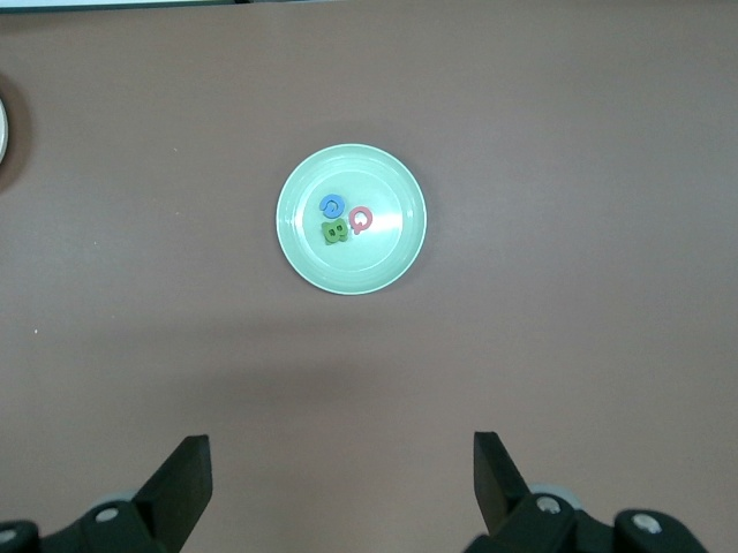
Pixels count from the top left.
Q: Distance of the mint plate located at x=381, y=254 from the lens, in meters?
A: About 0.605 m.
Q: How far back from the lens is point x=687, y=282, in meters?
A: About 0.607 m.
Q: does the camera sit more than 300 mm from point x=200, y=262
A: Yes.
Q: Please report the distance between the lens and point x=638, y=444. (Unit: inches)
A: About 24.2 in.
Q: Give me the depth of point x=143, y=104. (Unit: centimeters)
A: About 61.0 cm.
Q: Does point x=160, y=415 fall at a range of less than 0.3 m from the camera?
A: No.
